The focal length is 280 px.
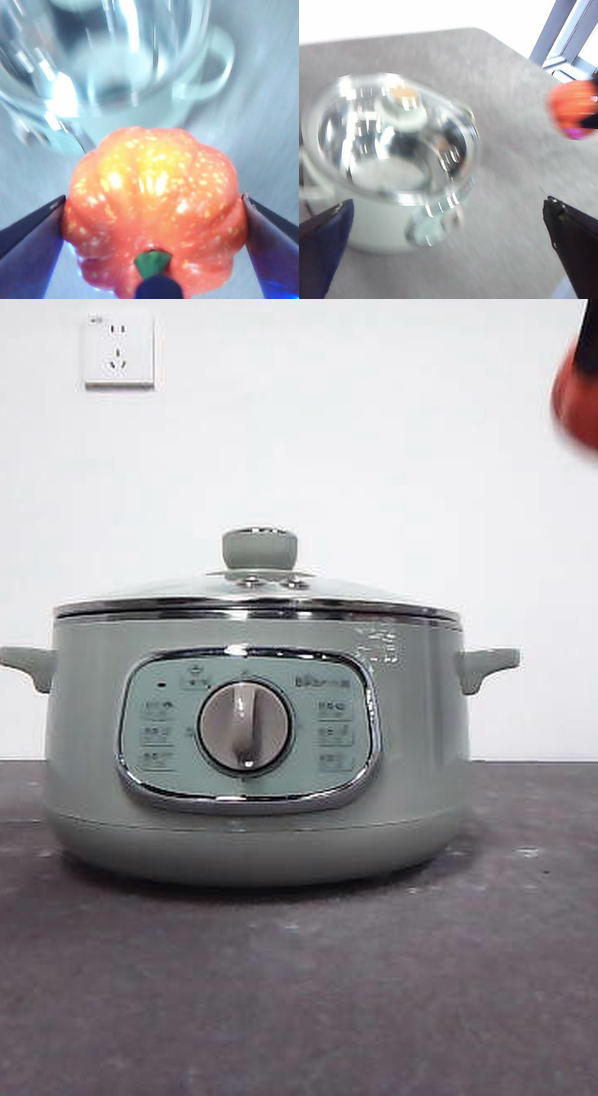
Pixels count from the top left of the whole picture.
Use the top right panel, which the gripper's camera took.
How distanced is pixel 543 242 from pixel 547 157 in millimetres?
234

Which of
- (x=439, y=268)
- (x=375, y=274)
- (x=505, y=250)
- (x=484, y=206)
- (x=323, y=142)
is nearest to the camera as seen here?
(x=323, y=142)

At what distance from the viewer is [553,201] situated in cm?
12.6

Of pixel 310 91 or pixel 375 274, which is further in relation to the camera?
pixel 310 91

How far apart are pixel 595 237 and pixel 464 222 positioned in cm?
39.9

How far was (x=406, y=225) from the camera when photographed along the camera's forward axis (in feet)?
1.14

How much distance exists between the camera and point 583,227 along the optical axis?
0.331 ft

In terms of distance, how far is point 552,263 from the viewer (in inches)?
18.44

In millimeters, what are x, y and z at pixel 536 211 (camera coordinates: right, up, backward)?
(167, -119, -539)

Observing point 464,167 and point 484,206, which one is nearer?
point 464,167

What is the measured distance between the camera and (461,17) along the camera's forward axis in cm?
111.3

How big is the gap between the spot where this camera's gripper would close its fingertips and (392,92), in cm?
25.5

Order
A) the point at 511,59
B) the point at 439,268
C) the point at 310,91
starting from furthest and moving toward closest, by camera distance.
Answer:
the point at 511,59, the point at 310,91, the point at 439,268

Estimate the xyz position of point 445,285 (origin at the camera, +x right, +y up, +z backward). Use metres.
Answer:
(-0.004, -0.191, -0.400)

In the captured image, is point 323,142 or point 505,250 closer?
point 323,142

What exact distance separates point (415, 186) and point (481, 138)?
23.1cm

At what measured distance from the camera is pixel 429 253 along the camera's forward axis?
16.83 inches

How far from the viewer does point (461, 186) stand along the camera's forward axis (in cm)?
36.3

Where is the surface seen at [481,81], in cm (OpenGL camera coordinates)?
(10.0, 20.4, -85.1)

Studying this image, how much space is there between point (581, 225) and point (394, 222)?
10.69 inches

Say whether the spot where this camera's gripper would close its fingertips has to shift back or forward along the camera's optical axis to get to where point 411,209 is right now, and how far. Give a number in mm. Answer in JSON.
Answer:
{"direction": "forward", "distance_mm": 196}

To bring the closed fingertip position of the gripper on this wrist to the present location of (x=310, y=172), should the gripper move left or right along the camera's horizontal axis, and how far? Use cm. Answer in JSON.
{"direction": "left", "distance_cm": 16.3}

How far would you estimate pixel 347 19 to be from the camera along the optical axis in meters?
0.80

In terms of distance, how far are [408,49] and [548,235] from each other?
2.196 ft

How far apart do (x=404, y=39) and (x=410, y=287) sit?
2.518 ft

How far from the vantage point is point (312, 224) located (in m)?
0.10

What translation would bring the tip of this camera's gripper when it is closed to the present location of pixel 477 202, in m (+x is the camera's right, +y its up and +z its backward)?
(0.053, -0.070, -0.386)
